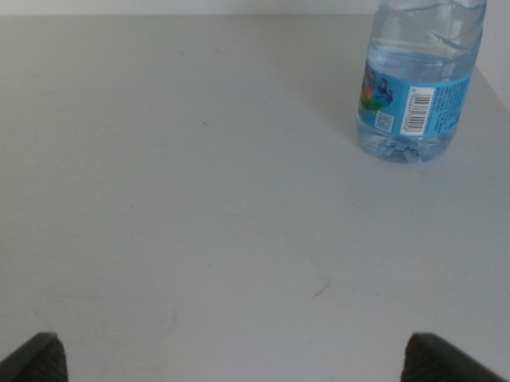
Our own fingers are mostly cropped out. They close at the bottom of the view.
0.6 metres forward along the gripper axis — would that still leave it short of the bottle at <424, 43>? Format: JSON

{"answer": false}

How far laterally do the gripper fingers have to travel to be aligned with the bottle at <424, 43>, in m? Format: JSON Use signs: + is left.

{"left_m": -0.116}

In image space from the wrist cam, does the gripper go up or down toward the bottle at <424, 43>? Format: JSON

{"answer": "up"}

